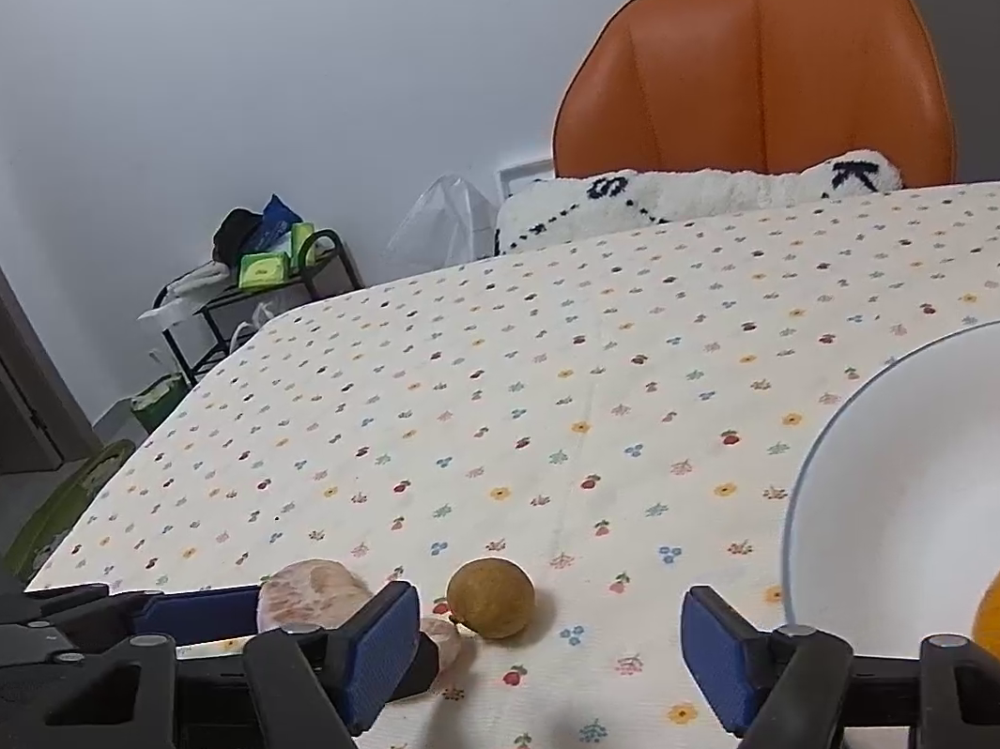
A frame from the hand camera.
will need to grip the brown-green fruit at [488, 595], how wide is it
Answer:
Roughly 1.1 in
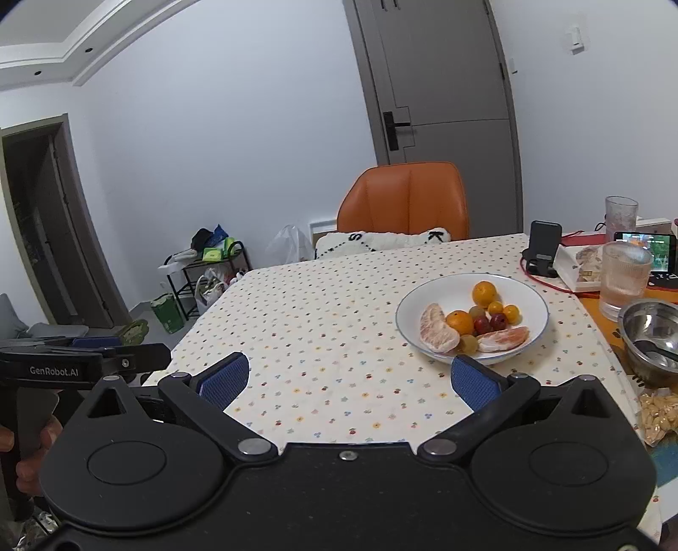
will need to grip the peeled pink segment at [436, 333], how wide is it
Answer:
Roughly 1.5 in
